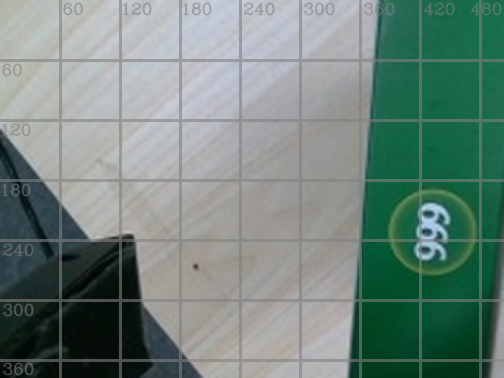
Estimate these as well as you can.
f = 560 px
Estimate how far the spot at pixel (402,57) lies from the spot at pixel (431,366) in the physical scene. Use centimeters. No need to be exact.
6 centimeters.
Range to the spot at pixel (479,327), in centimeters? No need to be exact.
10 centimeters.
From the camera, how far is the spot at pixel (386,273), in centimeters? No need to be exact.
11 centimeters.
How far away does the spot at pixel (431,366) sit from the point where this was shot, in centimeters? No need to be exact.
11 centimeters.
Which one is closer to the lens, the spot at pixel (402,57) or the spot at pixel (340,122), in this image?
The spot at pixel (402,57).
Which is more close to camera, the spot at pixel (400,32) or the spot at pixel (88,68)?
The spot at pixel (400,32).
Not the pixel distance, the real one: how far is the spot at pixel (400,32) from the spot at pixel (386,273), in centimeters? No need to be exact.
5 centimeters.
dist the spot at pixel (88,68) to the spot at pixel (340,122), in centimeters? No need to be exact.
12 centimeters.
